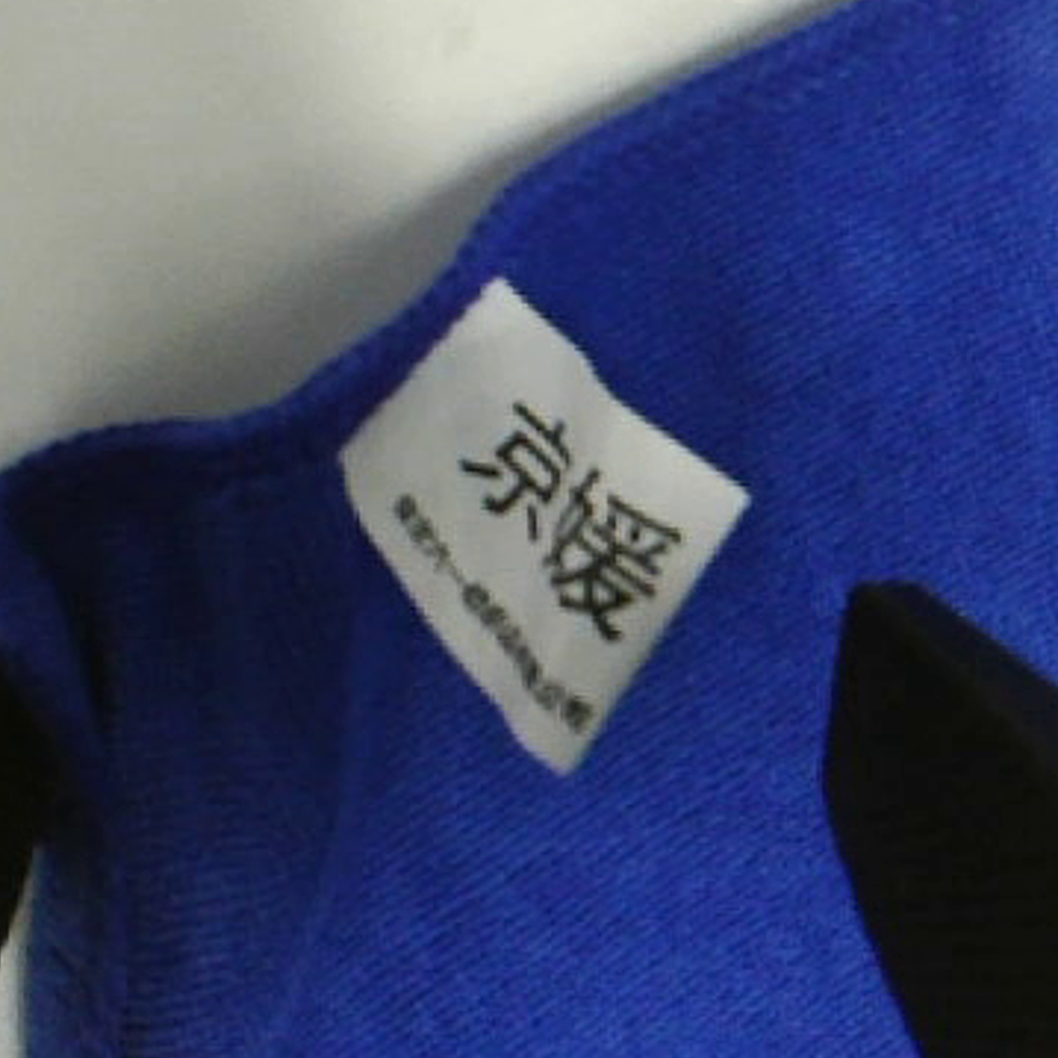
To centre the royal-blue plush towel at x=985, y=275 in a zoomed-in view, which direction should the view window pan, right or left?
A) right B) left
-> A
Suppose the arm on whichever side of the frame is closer handles the royal-blue plush towel at x=985, y=275. Is that the left-side arm?
A) yes B) no
-> B
